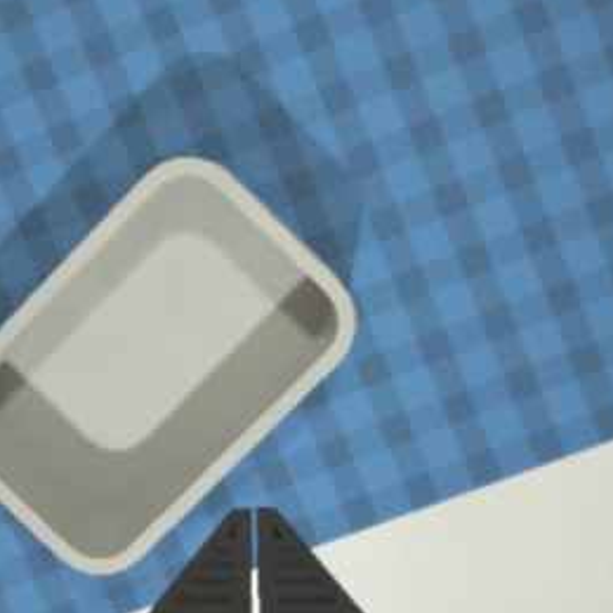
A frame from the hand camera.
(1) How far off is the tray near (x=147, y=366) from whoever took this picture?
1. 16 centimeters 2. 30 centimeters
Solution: 2.
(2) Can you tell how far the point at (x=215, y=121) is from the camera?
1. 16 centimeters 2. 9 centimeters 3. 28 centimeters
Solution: 3.
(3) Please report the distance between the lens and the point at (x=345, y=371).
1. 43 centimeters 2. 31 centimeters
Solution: 2.
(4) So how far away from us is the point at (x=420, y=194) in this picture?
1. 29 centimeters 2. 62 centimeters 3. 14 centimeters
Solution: 1.
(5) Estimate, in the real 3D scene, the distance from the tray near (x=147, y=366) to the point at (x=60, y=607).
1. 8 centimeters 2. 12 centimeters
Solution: 2.
